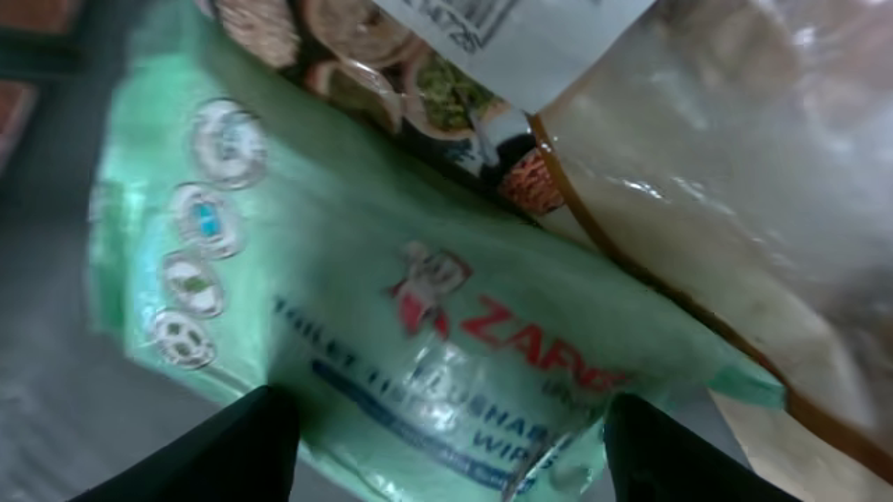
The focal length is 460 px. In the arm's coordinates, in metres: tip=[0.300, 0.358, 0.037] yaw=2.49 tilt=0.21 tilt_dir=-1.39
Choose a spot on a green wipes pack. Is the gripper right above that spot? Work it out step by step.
Green wipes pack: at (349, 321)
Where the gripper would land: (443, 412)
Offset right in the image ≈ -0.014 m
Offset up in the image ≈ 0.025 m
Image right, in the arm's axes = (cos(yaw), sin(yaw)) = (cos(2.49), sin(2.49)) = (-0.795, 0.606)
Image up, in the arm's axes = (-sin(yaw), cos(yaw)) = (-0.606, -0.795)
Move = offset right × image right + offset up × image up = -0.014 × (-0.795, 0.606) + 0.025 × (-0.606, -0.795) = (-0.004, -0.028) m
New position = tip + move = (0.300, 0.358) + (-0.004, -0.028) = (0.296, 0.330) m
Distance to move = √((-0.004)² + (-0.028)²) = 0.028 m
Lined up (within 0.02 m)? 0.028 ≥ 0.02, so no
